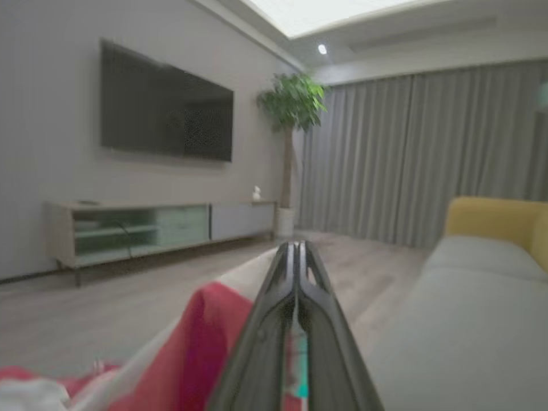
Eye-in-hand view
Comparing the spot at 338,221 with the spot at 35,127, the nearer to the camera is the spot at 35,127.
The spot at 113,198 is at a depth of 2.17 meters.
From the viewpoint of this photo, the spot at 547,106 is 2.19 meters away.
A straight line from the spot at 113,198 to the spot at 442,197 would be 3.30 meters long.
The z-distance from the camera to the spot at 142,268 is 2.15 meters.
The estimated distance from the spot at 35,127 to the spot at 313,214 is 3.18 meters.
